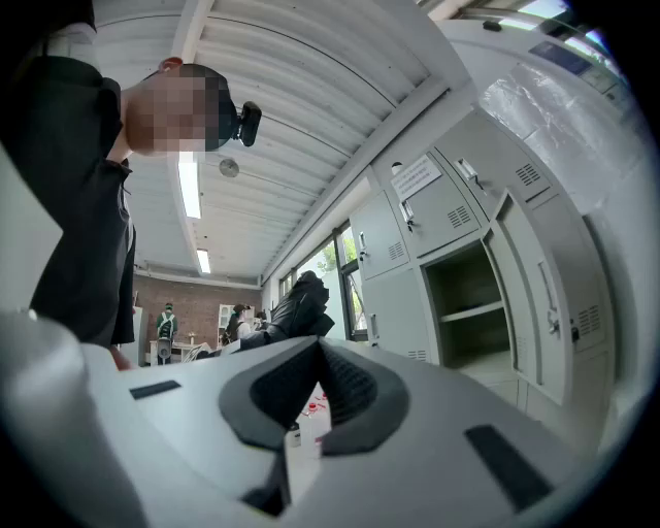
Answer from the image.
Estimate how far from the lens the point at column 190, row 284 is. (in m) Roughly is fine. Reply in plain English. From where the picture was taken, the point at column 190, row 284 is about 3.7 m away.
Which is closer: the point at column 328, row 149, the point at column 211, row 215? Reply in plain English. Weighing the point at column 328, row 149 against the point at column 211, row 215 for camera distance, the nearer is the point at column 328, row 149.
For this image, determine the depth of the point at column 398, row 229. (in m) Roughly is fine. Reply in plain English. Seen from the camera, the point at column 398, row 229 lies at a depth of 0.7 m.
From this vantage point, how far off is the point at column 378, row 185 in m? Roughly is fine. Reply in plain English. The point at column 378, row 185 sits 1.4 m from the camera.
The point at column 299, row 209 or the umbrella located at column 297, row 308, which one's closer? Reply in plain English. Out of the umbrella located at column 297, row 308 and the point at column 299, row 209, closest to the camera is the umbrella located at column 297, row 308.
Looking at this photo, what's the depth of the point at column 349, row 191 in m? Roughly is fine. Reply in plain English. The point at column 349, row 191 has a depth from the camera of 1.8 m.
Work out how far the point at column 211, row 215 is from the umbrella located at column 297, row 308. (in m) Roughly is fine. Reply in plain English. The estimated distance from the umbrella located at column 297, row 308 to the point at column 211, row 215 is 2.9 m.
